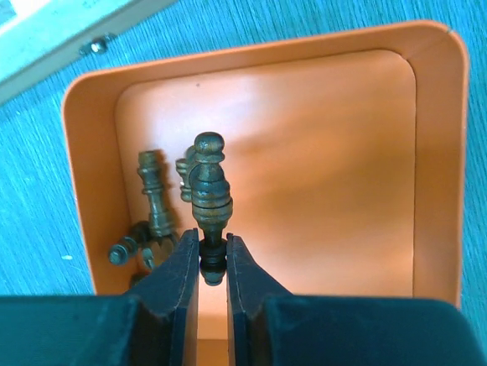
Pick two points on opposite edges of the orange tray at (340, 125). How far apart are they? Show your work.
Real size: about 18.1 cm
Opposite edges: (69, 151), (463, 163)
Size in the image = sqrt((463 - 69)^2 + (163 - 151)^2) = 394 px
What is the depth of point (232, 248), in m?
0.121
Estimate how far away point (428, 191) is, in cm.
17.3
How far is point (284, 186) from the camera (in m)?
0.206
